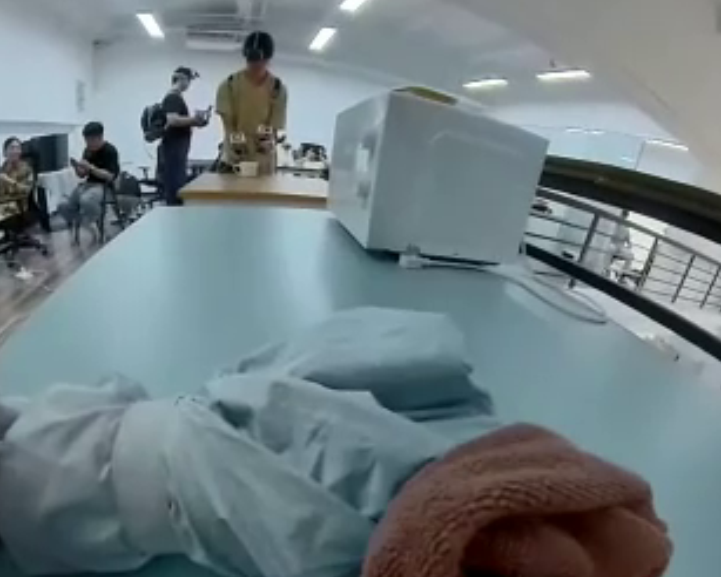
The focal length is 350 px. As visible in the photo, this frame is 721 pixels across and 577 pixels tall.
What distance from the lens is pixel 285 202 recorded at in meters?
1.457

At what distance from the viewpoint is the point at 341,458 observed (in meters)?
0.092

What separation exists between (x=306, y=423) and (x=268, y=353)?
0.146 feet

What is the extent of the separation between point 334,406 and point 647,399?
0.368m

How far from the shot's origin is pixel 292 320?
355mm

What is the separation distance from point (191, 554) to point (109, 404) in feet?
0.209

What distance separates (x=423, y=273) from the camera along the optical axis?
22.44 inches

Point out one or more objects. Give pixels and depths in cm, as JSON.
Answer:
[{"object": "white box-shaped appliance", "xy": [442, 170], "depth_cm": 56.5}, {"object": "rust-orange cloth", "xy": [477, 557], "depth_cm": 6.8}]

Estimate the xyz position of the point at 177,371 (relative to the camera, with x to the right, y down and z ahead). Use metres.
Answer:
(-0.140, 0.057, 0.253)

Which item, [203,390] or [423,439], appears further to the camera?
[203,390]

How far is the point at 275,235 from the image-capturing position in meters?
0.686

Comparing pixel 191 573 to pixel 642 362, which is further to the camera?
pixel 642 362

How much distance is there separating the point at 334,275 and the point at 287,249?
0.451 ft

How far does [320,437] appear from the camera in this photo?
0.099m

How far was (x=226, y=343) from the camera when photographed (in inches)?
11.82

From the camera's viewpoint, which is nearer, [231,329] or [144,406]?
[144,406]

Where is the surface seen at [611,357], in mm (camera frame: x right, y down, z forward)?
(315, 72, 374)

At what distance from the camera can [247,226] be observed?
0.748 meters
